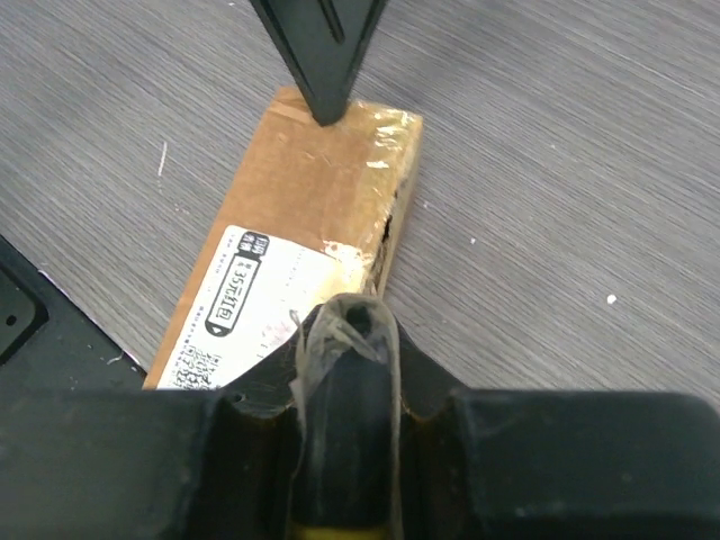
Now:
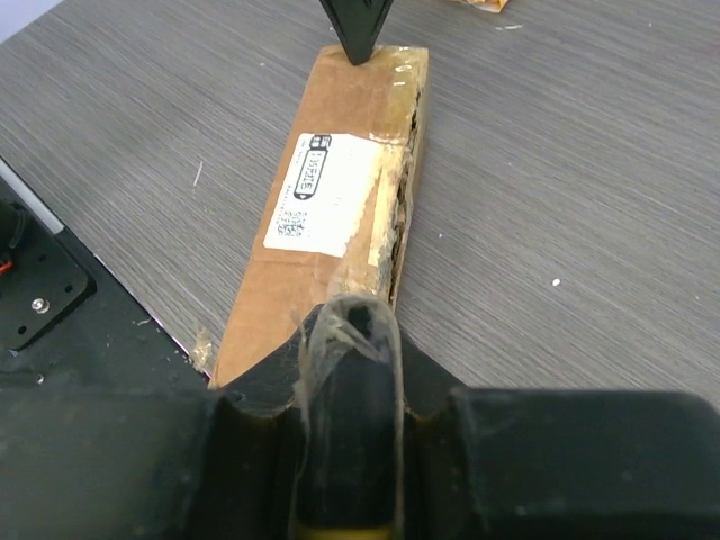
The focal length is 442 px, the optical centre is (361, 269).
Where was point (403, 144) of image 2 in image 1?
moved
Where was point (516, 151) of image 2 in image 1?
[560, 129]
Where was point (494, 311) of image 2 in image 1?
[540, 336]
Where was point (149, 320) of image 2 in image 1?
[120, 356]
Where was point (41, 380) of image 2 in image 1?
out of view
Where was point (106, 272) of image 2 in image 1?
[58, 294]
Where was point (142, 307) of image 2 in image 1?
[110, 339]
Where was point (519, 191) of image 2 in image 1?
[565, 183]
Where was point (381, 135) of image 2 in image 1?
moved
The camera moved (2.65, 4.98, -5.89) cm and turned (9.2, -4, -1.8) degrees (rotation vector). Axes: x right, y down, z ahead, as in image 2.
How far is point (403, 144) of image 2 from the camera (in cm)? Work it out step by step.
Match in image 1: it moved, so can't triangulate
Depth by eye ~ 24.9 cm
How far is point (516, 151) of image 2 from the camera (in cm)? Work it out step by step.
Match in image 1: (560, 129)
Lens distortion: small
With the camera's turn undone = (560, 129) rotated by (-9.2, 4, 1.8) degrees = (594, 207)
Shift in x = 594 - 516 = 78 px
Pixels from centre = 594 - 361 = 233 px
Depth = (focal length * move right - pixels from centre * move ahead) / shift = (442 * 2.65 - 233 * (-5.89)) / 78 = (1171.3 - (-1372.37)) / 78 = 2543.67 / 78 = 32.6 cm
